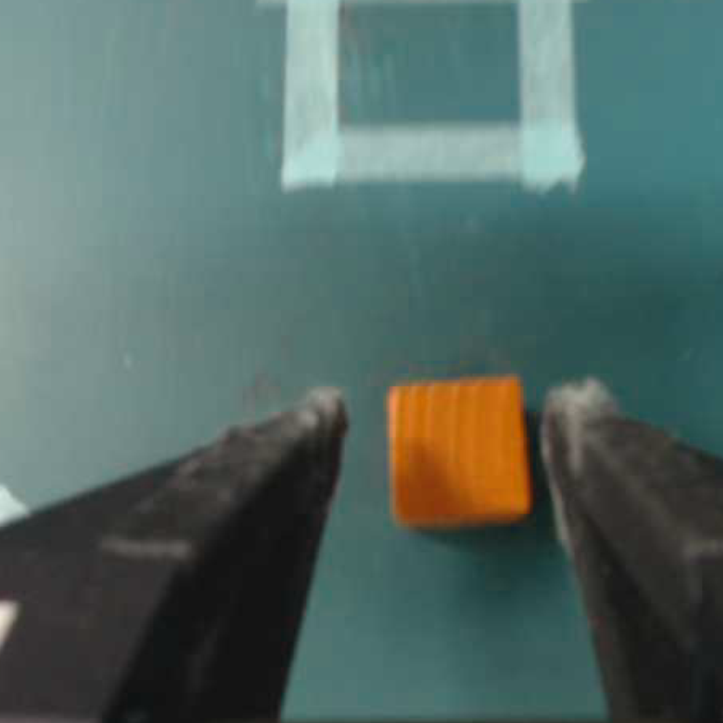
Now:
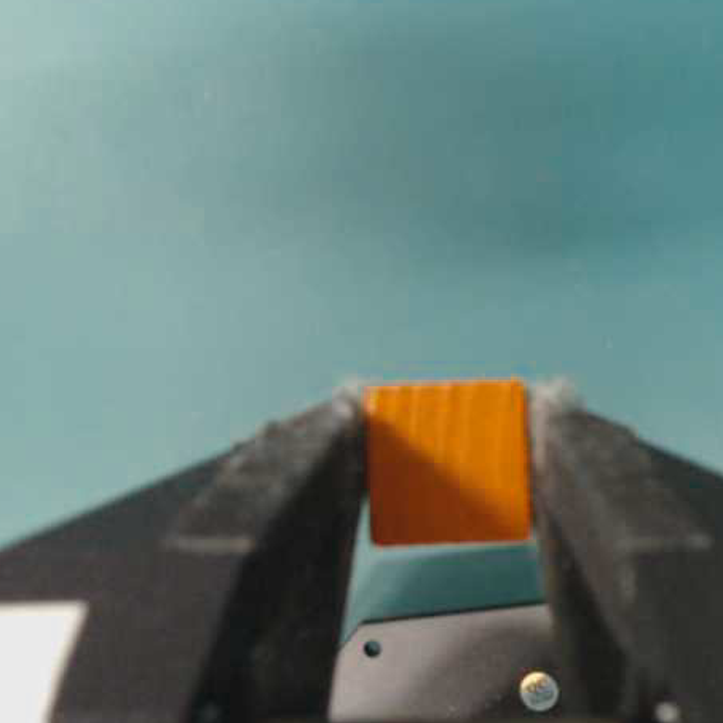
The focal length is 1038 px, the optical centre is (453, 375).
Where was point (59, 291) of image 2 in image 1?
out of view
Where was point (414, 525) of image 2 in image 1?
moved
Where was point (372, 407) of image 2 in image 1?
moved
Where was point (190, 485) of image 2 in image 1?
on the gripper
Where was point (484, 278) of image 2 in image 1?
out of view
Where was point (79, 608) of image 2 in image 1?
on the gripper
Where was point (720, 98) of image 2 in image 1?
out of view
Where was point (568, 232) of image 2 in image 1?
out of view
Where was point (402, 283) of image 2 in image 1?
out of view
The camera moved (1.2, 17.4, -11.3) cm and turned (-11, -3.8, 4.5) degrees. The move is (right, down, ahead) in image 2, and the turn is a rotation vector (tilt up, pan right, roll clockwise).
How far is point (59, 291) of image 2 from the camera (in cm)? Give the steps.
Match in image 1: out of view, so can't triangulate
Depth: about 31.7 cm
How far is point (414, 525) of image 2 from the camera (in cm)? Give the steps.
Match in image 1: it moved, so can't triangulate
Depth: about 14.7 cm
